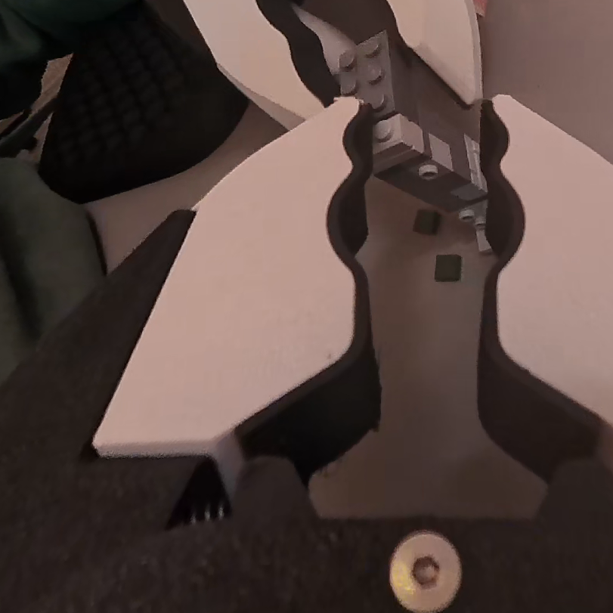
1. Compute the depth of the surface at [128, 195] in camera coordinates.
The depth is 35.5 cm.
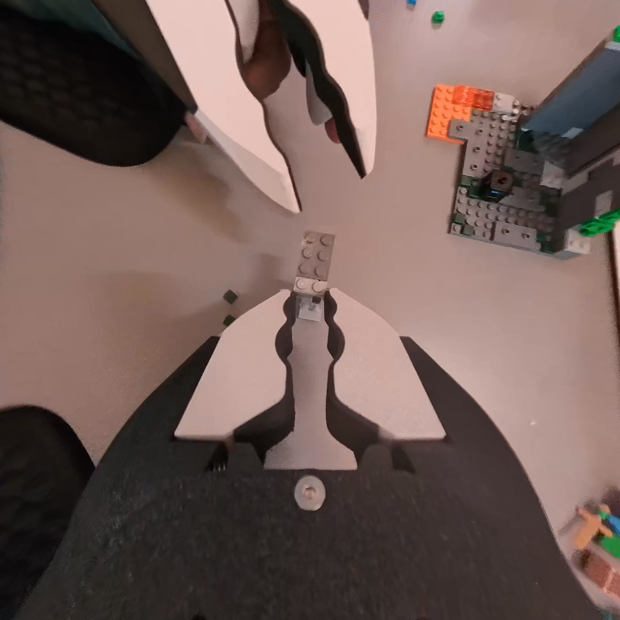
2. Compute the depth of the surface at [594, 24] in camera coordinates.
The depth is 23.5 cm.
